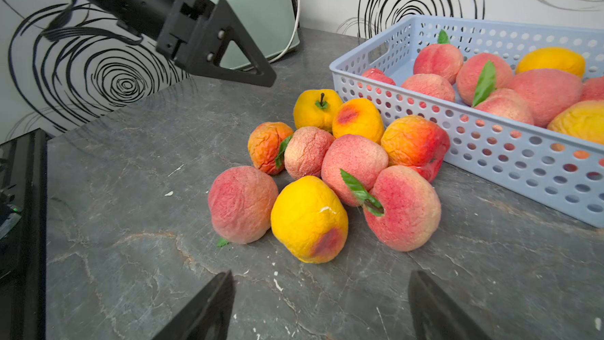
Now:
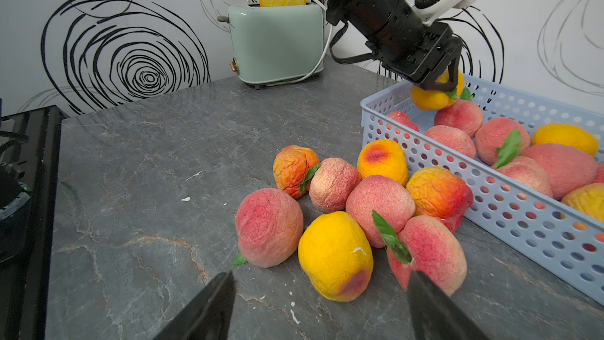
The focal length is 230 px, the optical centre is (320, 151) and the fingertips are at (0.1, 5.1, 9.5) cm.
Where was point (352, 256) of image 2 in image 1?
[320, 217]
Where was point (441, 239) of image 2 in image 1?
[409, 185]
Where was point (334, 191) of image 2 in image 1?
[306, 158]
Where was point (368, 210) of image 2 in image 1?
[338, 170]
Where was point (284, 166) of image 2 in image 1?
[256, 143]
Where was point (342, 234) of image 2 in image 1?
[307, 197]
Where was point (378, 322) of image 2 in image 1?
[360, 277]
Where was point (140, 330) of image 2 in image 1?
[132, 320]
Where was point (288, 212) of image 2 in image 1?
[256, 185]
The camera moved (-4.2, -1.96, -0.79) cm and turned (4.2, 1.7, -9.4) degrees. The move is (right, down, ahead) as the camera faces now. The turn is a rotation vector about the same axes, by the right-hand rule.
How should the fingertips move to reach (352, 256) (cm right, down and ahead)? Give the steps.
Match in image 1: (320, 217)
Lens distortion: small
Corrected for the turn = (320, 217) rotated by (-4.2, -1.7, 9.4) degrees = (301, 234)
Disparity in x = 301 - 352 = -51 px
Pixels from centre = 301 - 320 = -19 px
Depth = (focal length * move right - pixels from centre * move ahead) / disparity = (230 * (-4.2) - (-19) * (-0.79)) / (-51) = (-966 - 15.01) / (-51) = -981.01 / (-51) = 19.2 cm
Right of the camera ≈ 2.7 cm
Down from the camera ≈ 8.3 cm
From the fingertips = (right, down, depth) - fingertips = (2.7, 8.3, 19.2) - (0.1, 5.1, 9.5) = (2.6, 3.2, 9.7) cm
Would the fingertips close on that exact spot? no
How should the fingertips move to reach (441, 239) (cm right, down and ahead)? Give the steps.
Match in image 1: (409, 185)
Lens distortion: small
Corrected for the turn = (409, 185) rotated by (-4.2, -1.7, 9.4) degrees = (394, 216)
Disparity in x = 394 - 441 = -47 px
Pixels from centre = 394 - 320 = 74 px
Depth = (focal length * move right - pixels from centre * move ahead) / disparity = (230 * (-4.2) - 74 * (-0.79)) / (-47) = (-966 - (-58.46)) / (-47) = -907.54 / (-47) = 19.3 cm
Right of the camera ≈ 10.2 cm
Down from the camera ≈ 7.0 cm
From the fingertips = (right, down, depth) - fingertips = (10.2, 7.0, 19.3) - (0.1, 5.1, 9.5) = (10.1, 1.9, 9.8) cm
Would the fingertips close on that exact spot? no
